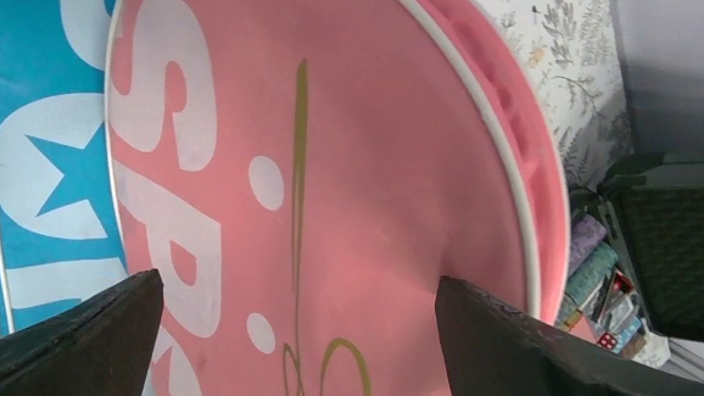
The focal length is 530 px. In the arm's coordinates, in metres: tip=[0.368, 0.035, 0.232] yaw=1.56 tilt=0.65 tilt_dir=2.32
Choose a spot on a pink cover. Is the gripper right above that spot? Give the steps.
Pink cover: pixel (335, 229)
Where the gripper would land: (190, 180)
Offset right in the image ~ 0.022 m
Offset up in the image ~ 0.006 m, ignoring height (the point only appears below the landing spot because of the viewpoint)
Image right, in the arm's axes = (cos(yaw), sin(yaw)) = (cos(1.56), sin(1.56)) = (0.011, 1.000)
Image up, in the arm's axes = (-sin(yaw), cos(yaw)) = (-1.000, 0.011)
Move = offset right * image right + offset up * image up = 0.022 * (0.011, 1.000) + 0.006 * (-1.000, 0.011) = (-0.006, 0.022) m
New position = tip + move = (0.368, 0.035) + (-0.006, 0.022) = (0.362, 0.057) m
Distance to move = sqrt((-0.006)**2 + 0.022**2) = 0.023 m
Lined up (within 0.02 m)? 0.023 >= 0.02, so no
